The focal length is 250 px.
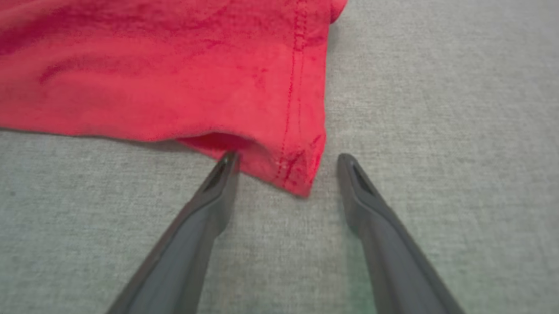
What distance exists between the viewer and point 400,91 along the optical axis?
0.404ft

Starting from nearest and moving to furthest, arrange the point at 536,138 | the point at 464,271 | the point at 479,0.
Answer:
1. the point at 464,271
2. the point at 536,138
3. the point at 479,0

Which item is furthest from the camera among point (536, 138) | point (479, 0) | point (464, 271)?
point (479, 0)

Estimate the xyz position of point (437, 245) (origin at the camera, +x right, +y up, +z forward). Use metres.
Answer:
(0.057, -0.032, 0.088)

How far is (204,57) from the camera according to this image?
0.407 feet

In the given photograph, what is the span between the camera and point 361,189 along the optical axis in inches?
3.29

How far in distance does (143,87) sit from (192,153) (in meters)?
0.041

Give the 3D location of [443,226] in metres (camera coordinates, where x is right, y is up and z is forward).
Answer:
(0.061, -0.026, 0.091)

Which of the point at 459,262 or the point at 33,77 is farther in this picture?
the point at 33,77

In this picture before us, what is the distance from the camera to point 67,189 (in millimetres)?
105

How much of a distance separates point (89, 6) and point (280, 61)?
98 millimetres

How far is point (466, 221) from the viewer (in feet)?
0.298

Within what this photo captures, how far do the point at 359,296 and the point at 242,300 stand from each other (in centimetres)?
3.9

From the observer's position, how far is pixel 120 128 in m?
0.114

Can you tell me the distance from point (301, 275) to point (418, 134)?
7.9cm

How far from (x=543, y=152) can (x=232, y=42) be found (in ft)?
0.507

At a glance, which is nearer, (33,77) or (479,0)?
(33,77)

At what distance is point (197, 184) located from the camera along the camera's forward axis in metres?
0.104

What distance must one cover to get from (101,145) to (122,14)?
0.215 feet

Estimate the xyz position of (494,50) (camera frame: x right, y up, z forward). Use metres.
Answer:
(0.131, 0.064, 0.139)

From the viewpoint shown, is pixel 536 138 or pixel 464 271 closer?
pixel 464 271

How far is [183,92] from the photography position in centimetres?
11.6

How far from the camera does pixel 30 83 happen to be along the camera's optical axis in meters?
0.119
